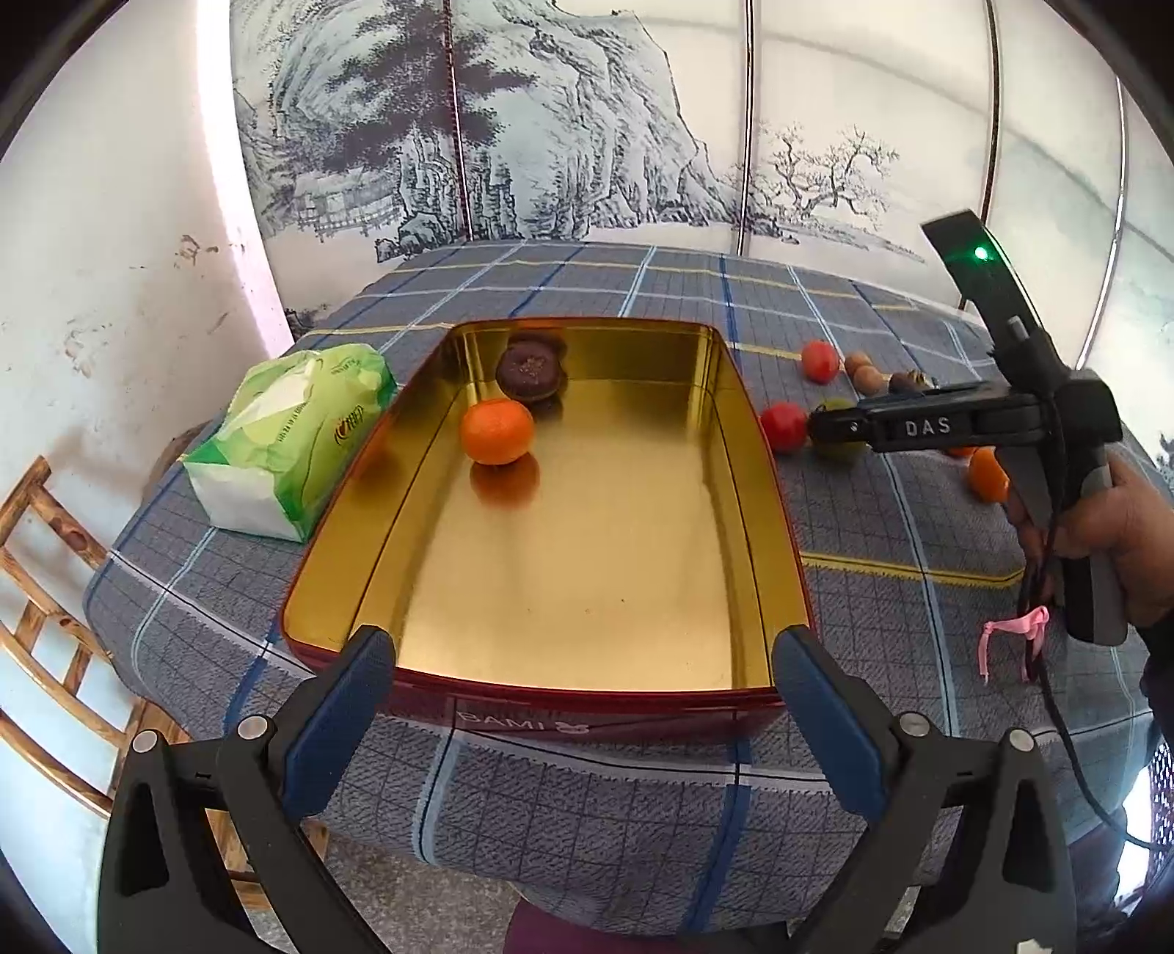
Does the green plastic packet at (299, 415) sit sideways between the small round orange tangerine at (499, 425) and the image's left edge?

Yes.

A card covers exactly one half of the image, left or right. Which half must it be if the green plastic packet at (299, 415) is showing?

Right.

